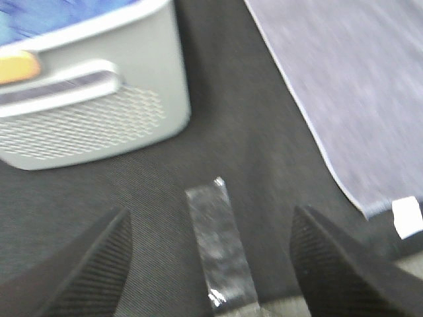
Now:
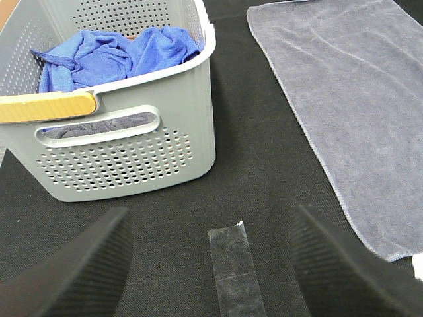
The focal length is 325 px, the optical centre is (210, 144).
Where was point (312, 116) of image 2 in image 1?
[292, 57]
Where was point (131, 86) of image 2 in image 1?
[78, 40]
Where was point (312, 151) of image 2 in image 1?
[292, 97]
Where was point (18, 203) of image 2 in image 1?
out of view
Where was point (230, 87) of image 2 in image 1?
[200, 26]
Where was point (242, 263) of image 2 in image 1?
[224, 223]
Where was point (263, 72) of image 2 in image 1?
[236, 5]
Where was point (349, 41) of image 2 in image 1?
out of view
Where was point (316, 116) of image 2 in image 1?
[296, 57]
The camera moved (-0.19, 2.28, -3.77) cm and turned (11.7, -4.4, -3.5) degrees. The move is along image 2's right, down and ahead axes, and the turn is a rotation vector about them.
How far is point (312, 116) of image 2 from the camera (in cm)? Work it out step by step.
Match in image 1: (292, 57)
Lens distortion: small
With the camera's turn undone = (292, 57) rotated by (-11.7, 4.4, 3.5) degrees = (319, 130)
Parallax in y = 130 − 116 = 14 px
Pixels from centre = 130 − 144 = -14 px
Depth = (focal length × move down − pixels from centre × move ahead) ÷ parallax = (325 × 2.28 − (-14) × (-3.77)) ÷ 14 = (741 − 52.78) ÷ 14 = 688.22 ÷ 14 = 49.2 cm
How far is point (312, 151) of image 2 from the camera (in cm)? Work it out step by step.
Match in image 1: (292, 97)
Lens distortion: small
With the camera's turn undone = (292, 97) rotated by (-11.7, 4.4, 3.5) degrees = (319, 169)
Parallax in y = 169 − 151 = 18 px
Pixels from centre = 169 − 144 = 25 px
Depth = (focal length × move down − pixels from centre × move ahead) ÷ parallax = (325 × 2.28 − 25 × (-3.77)) ÷ 18 = (741 − (-94.25)) ÷ 18 = 835.25 ÷ 18 = 46.4 cm
